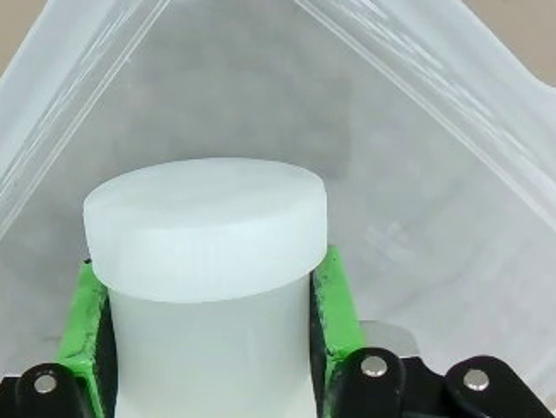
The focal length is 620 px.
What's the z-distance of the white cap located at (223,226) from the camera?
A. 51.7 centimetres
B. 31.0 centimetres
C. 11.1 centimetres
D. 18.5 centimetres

C

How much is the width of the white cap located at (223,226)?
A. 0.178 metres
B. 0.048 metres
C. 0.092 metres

B

